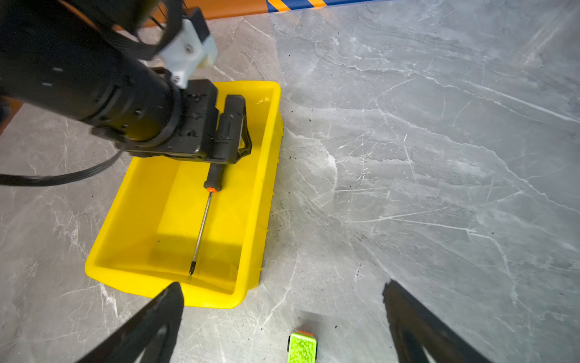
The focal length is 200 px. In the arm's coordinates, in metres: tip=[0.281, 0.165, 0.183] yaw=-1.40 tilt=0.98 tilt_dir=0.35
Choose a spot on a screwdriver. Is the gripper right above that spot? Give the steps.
Screwdriver: at (212, 184)
Where the gripper would land: (322, 296)
Error right in the image ~ -0.144 m
Error up in the image ~ 0.132 m
Image right, in the arm's axes = (cos(yaw), sin(yaw)) = (cos(-1.40), sin(-1.40)) = (0.170, -0.985)
Image up, in the arm's axes = (-sin(yaw), cos(yaw)) = (0.985, 0.170)
Move = error right * image right + error up * image up = -0.144 * (0.170, -0.985) + 0.132 * (0.985, 0.170) = (0.106, 0.164) m
Target = tip + move = (0.281, 0.165) + (0.106, 0.164) = (0.387, 0.329) m
Distance to move = sqrt(0.106**2 + 0.164**2) = 0.195 m
Lined up (within 0.02 m)? 0.195 >= 0.02, so no
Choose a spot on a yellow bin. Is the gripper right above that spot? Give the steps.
Yellow bin: at (143, 247)
Where the gripper would land: (322, 296)
Error right in the image ~ -0.239 m
Error up in the image ~ 0.053 m
Image right, in the arm's axes = (cos(yaw), sin(yaw)) = (cos(-1.40), sin(-1.40)) = (0.170, -0.985)
Image up, in the arm's axes = (-sin(yaw), cos(yaw)) = (0.985, 0.170)
Move = error right * image right + error up * image up = -0.239 * (0.170, -0.985) + 0.053 * (0.985, 0.170) = (0.012, 0.244) m
Target = tip + move = (0.281, 0.165) + (0.012, 0.244) = (0.293, 0.409) m
Distance to move = sqrt(0.012**2 + 0.244**2) = 0.244 m
Lined up (within 0.02 m)? 0.244 >= 0.02, so no
